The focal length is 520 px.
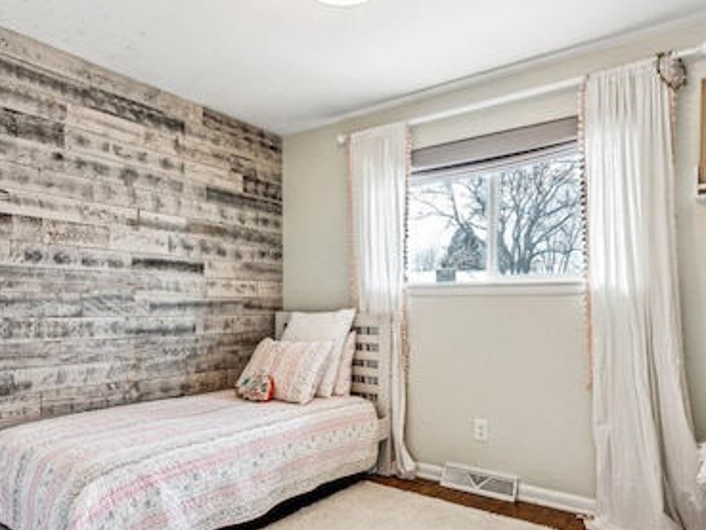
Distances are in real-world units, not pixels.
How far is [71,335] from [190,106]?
1.61 meters

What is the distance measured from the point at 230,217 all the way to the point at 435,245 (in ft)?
4.63

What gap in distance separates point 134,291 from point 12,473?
1215 mm

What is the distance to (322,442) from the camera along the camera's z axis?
267 cm

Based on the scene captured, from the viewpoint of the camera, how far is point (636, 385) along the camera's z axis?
2352mm

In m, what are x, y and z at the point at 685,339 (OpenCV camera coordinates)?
(1.52, 0.35, 2.33)

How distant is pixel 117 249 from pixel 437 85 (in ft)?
6.78

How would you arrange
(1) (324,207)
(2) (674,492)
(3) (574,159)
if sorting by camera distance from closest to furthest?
1. (2) (674,492)
2. (3) (574,159)
3. (1) (324,207)

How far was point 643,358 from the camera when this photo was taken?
7.67 ft

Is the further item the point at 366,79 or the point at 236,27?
the point at 366,79

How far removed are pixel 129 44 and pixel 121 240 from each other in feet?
3.29

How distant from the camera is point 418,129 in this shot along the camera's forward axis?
11.0ft

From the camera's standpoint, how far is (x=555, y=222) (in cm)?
288

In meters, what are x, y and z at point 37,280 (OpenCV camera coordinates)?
(-1.57, 0.09, 2.61)

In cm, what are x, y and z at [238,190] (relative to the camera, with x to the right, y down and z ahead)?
(-80, -50, 371)

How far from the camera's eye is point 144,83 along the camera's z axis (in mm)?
3192

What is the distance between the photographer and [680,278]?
237 cm

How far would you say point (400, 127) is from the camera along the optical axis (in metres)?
3.35

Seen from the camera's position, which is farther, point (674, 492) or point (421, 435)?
point (421, 435)

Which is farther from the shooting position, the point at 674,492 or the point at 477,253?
the point at 477,253

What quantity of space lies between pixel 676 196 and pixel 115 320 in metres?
2.92

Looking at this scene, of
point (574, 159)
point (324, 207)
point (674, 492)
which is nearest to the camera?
point (674, 492)

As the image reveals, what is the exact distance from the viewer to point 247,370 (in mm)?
3240
